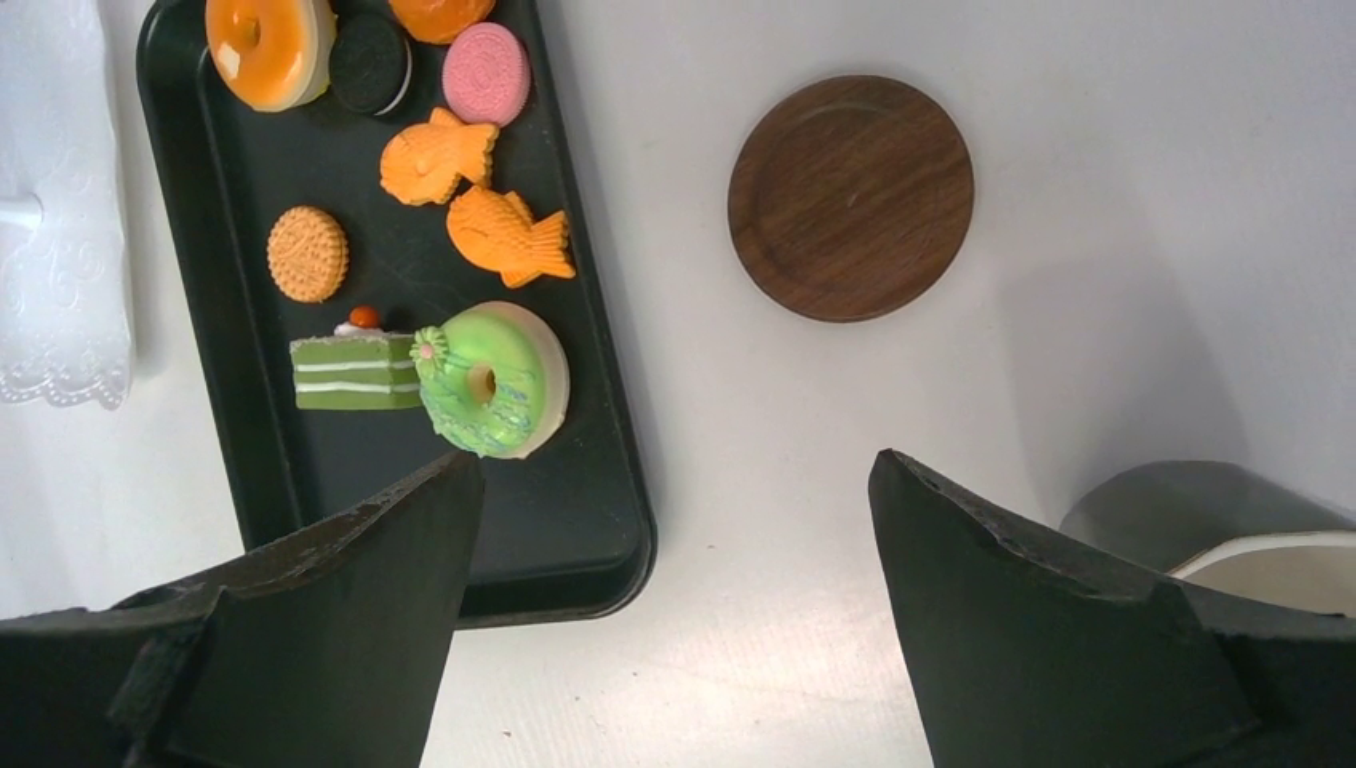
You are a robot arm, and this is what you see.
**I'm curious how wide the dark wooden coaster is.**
8.9 centimetres

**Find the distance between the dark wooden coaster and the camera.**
25.1 centimetres

